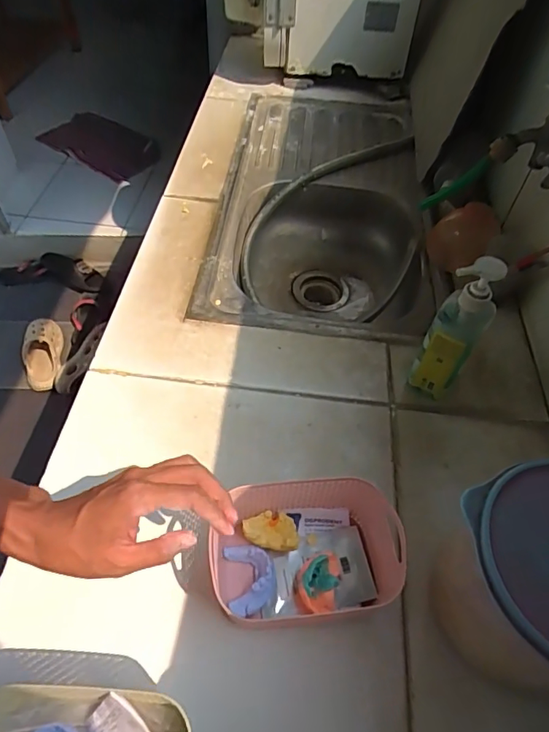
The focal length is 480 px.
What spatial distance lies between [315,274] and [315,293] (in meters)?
0.04

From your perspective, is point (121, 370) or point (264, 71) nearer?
point (121, 370)

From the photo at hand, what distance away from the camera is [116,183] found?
7.035ft

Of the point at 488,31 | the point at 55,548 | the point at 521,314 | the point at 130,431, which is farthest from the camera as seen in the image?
the point at 488,31

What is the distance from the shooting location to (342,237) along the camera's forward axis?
992 millimetres

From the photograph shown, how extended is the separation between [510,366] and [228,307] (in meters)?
0.41

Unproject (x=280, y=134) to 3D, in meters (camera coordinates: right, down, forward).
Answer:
(0.013, -0.503, 1.046)

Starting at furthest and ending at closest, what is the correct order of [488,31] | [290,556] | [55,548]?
[488,31], [290,556], [55,548]

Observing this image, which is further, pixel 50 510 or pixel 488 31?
pixel 488 31

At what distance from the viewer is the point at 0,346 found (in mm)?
1745

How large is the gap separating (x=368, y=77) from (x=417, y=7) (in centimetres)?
16.3

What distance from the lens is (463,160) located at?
89.7cm

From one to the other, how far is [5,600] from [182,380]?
0.30 m

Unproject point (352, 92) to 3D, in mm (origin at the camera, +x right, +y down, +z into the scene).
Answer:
(191, -668, 1173)

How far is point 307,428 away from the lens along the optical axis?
60.0 centimetres

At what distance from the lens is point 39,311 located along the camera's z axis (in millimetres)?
1891

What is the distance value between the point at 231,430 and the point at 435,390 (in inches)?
10.42

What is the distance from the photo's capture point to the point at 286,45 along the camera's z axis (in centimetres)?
114.9

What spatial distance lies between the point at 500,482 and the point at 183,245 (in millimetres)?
586

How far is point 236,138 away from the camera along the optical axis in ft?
3.38

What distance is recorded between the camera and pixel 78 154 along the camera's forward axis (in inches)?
92.48

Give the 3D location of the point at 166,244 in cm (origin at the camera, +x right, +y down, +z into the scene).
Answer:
(-17.6, -19.9, 78.6)

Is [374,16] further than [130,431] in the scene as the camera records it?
Yes
